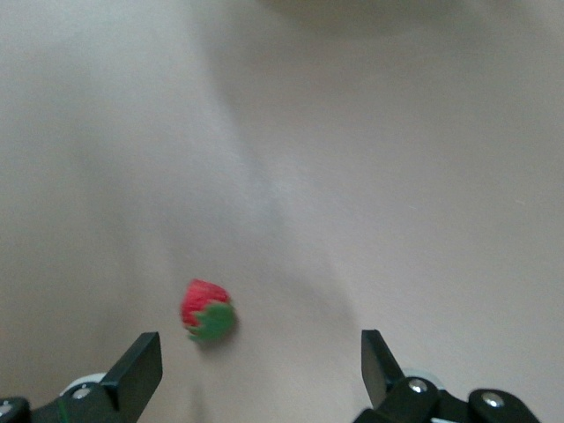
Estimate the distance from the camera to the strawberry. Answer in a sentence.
The z-distance from the camera to the strawberry is 198 mm.
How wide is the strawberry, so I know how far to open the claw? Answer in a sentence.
The physical width of the strawberry comes out to 31 mm.
